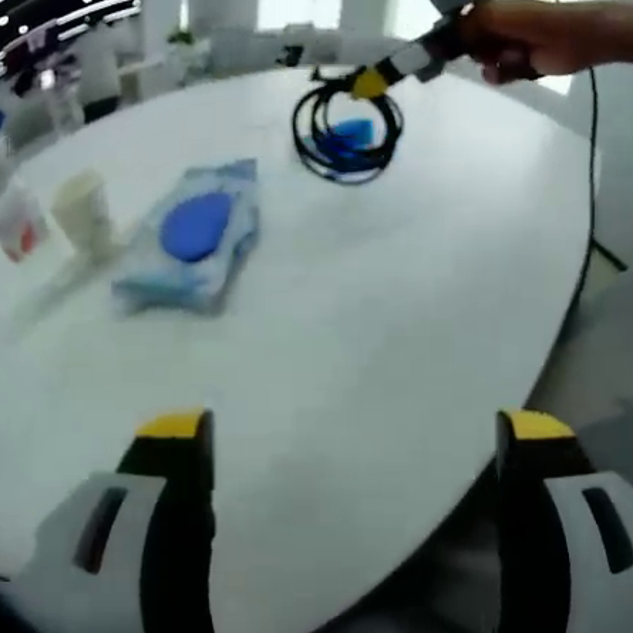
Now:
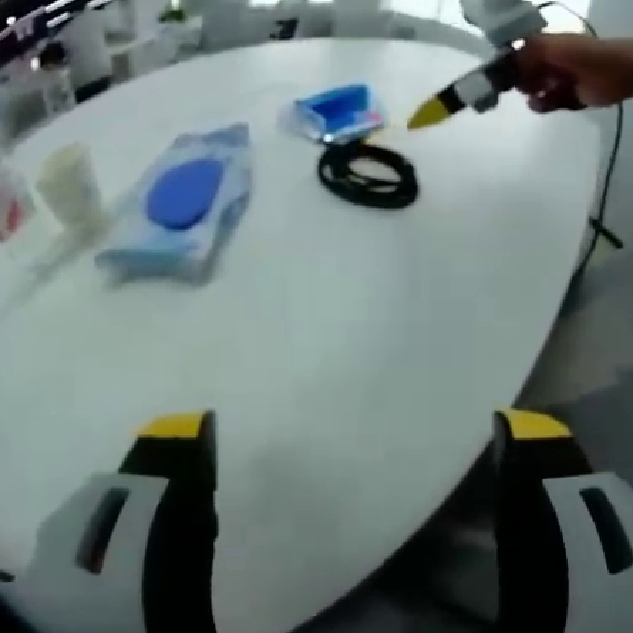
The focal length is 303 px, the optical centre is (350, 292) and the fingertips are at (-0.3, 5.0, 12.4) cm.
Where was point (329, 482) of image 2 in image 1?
[335, 497]
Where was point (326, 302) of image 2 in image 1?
[333, 335]
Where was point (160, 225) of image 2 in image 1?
[171, 257]
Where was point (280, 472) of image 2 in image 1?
[287, 488]
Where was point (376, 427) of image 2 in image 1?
[381, 447]
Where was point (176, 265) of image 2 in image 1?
[187, 299]
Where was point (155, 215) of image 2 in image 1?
[167, 247]
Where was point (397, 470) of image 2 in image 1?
[402, 486]
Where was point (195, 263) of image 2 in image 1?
[206, 298]
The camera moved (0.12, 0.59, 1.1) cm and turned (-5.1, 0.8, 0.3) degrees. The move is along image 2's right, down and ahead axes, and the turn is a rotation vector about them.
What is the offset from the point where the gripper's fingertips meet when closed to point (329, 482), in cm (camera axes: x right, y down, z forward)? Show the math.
Same point in image 1: (335, 497)
Lens distortion: too large to triangulate
Estimated depth: about 14.1 cm
Right of the camera: about -1.1 cm
Down from the camera: about 10.4 cm
From the fingertips = (right, down, depth) - fingertips = (-1.1, 10.4, 14.1) - (-0.3, 5.0, 12.4) = (-0.8, 5.4, 1.7) cm
If I closed now, would that point be between the fingertips? no
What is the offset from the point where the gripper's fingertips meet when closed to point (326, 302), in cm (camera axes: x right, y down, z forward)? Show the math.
Same point in image 1: (333, 335)
Lens distortion: small
Corrected for the turn = (333, 335) rotated by (5.1, -0.8, -0.3) degrees = (329, 308)
Shift in y = 308 - 302 = 6 px, too small to triangulate
Estimated depth: about 21.0 cm
Right of the camera = (x - centre x) * depth / focal length = (326 - 350) * 21.0 / 303 = -1.7 cm
Down from the camera = (y - centre y) * depth / focal length = (302 - 292) * 21.0 / 303 = 0.7 cm
From the fingertips = (right, down, depth) - fingertips = (-1.7, 0.7, 21.0) - (-0.3, 5.0, 12.4) = (-1.4, -4.3, 8.6) cm
If I closed now, would that point be between the fingertips? no
